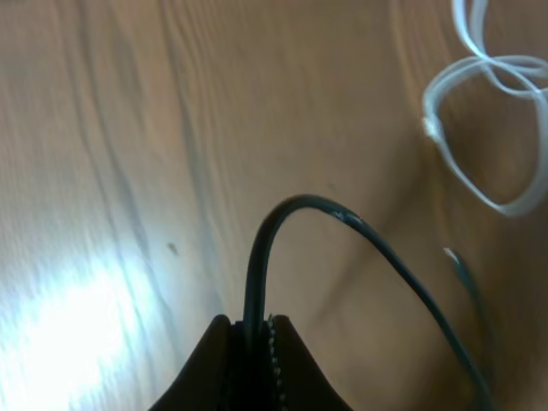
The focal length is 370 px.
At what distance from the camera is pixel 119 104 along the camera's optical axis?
0.303m

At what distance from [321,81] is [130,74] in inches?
6.34

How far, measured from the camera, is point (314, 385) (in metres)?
0.062

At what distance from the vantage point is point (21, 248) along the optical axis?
0.956 feet

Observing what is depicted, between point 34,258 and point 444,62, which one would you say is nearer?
point 34,258

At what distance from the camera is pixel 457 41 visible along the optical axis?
326mm

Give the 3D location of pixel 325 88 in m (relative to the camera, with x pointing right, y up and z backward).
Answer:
(0.043, 0.099, -0.316)

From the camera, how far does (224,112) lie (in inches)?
12.16

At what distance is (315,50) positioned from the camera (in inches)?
12.48

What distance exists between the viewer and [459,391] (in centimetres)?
30.9

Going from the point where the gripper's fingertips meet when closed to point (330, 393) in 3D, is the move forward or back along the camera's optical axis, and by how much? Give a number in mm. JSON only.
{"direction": "back", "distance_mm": 35}

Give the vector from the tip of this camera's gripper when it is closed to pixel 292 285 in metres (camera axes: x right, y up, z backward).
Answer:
(0.021, -0.032, -0.209)

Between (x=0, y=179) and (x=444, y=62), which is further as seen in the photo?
(x=444, y=62)

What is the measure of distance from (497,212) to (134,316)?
0.313m

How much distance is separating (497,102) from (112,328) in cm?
37.4

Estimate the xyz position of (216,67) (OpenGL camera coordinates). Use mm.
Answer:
(-49, 116, -310)

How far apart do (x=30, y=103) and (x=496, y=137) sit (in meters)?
0.395

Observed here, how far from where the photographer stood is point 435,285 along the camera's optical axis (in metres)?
0.313

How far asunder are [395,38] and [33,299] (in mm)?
374

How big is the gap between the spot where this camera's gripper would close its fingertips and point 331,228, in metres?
0.221

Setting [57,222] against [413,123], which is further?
[413,123]

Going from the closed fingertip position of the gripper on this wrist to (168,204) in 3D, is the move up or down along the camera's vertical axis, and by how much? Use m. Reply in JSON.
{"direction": "up", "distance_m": 0.034}

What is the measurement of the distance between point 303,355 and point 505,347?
316mm

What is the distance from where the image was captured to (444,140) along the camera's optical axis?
12.61 inches

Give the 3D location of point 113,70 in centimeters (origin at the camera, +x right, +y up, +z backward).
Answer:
(-13.6, 11.4, -30.5)
